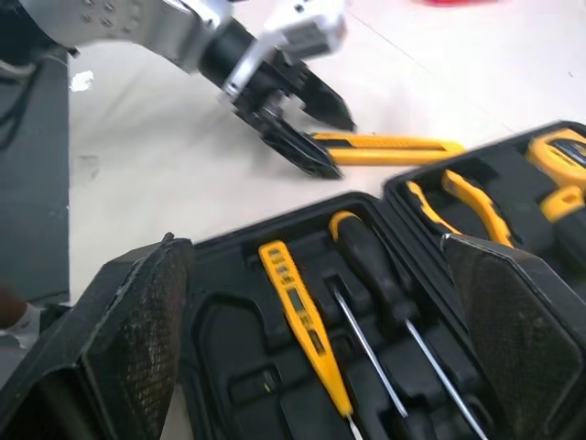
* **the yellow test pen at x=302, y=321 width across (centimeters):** 1.6
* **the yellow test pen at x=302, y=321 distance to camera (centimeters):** 20.3
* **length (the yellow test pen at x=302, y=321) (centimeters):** 11.1
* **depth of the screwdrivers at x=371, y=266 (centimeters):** 21.7
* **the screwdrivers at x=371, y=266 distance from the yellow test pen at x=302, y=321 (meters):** 0.053
